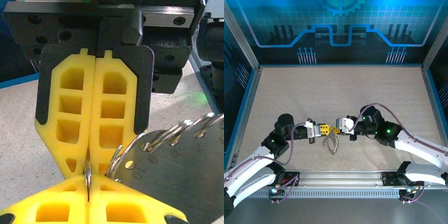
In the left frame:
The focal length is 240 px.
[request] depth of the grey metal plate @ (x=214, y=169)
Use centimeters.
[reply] 11.0 cm.
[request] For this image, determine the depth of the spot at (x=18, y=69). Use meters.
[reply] 0.812 m.
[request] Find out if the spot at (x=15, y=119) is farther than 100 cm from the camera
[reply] No.
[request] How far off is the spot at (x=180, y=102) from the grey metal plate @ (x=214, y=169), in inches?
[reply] 15.1 in.
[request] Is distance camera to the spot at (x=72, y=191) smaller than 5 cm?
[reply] No.
